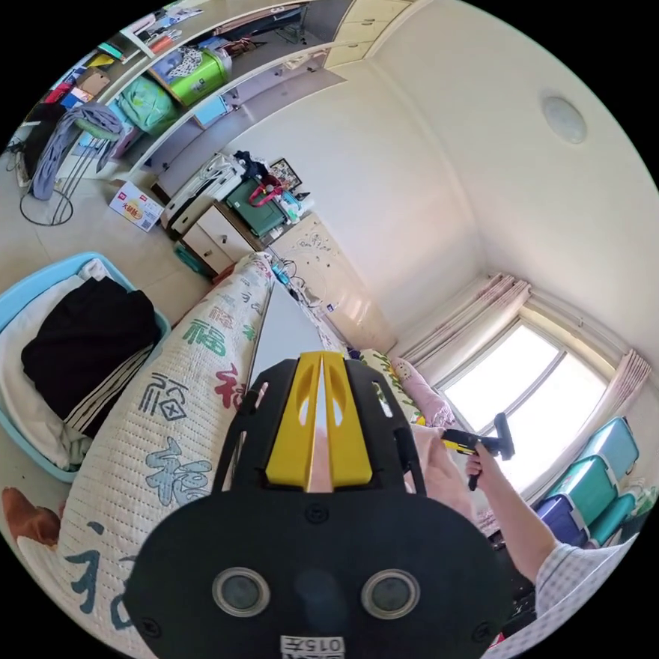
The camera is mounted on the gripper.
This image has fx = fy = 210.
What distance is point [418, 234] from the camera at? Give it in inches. 93.1
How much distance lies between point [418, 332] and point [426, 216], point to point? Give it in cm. 155.0
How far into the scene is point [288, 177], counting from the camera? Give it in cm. 181.7
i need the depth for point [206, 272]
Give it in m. 1.558
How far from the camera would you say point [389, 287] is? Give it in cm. 262.9
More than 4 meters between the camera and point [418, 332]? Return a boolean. false
